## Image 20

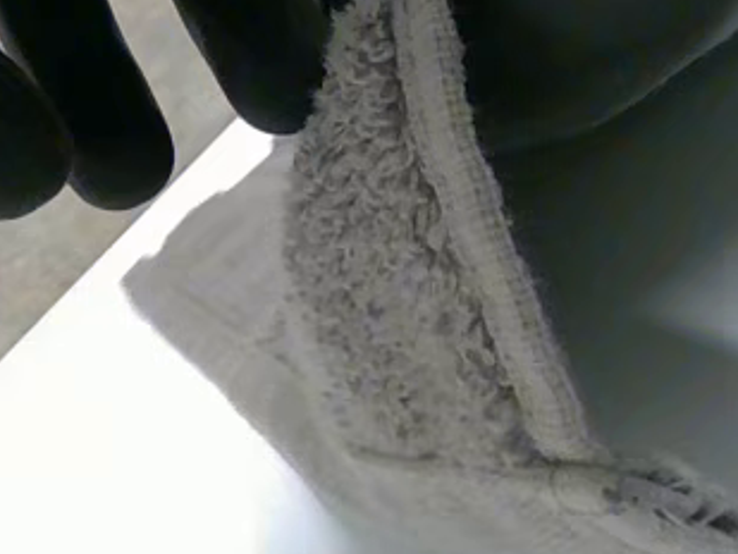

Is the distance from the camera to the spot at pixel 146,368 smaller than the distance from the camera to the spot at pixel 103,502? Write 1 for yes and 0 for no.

0

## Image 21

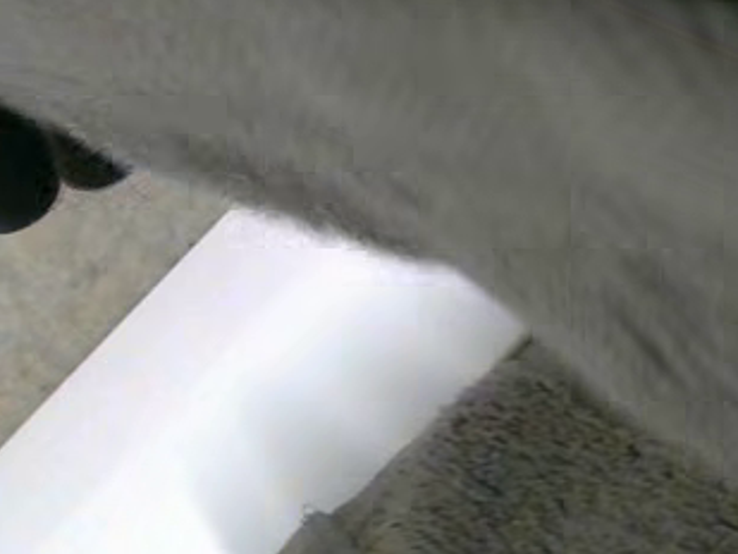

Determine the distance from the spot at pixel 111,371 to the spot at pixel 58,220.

~0.088 m.

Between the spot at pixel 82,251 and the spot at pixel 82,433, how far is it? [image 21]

~0.113 m.

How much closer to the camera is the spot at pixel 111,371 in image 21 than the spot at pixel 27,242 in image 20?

0.152 m.

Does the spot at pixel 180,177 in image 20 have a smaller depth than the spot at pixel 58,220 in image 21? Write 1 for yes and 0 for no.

0

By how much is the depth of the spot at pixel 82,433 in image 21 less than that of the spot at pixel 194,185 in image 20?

0.168 m.

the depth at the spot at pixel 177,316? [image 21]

~0.425 m.

